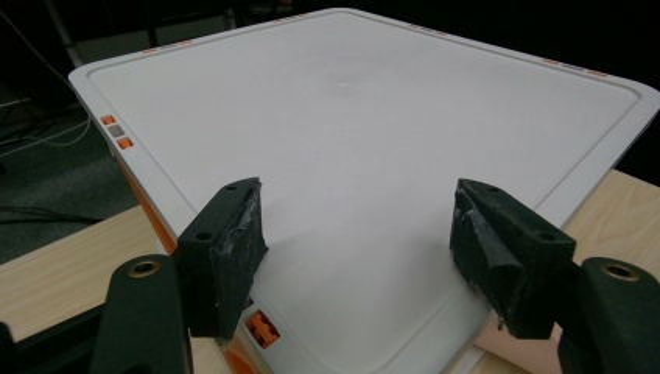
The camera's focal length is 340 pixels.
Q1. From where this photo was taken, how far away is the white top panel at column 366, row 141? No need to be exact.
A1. Maybe 15 cm.

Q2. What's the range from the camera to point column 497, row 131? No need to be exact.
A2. Looks like 16 cm.

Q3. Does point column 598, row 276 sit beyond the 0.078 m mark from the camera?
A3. No.

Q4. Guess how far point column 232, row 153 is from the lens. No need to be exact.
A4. Somewhere near 14 cm.

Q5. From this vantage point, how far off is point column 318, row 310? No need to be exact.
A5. Roughly 8 cm.

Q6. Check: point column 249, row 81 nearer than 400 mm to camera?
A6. Yes.

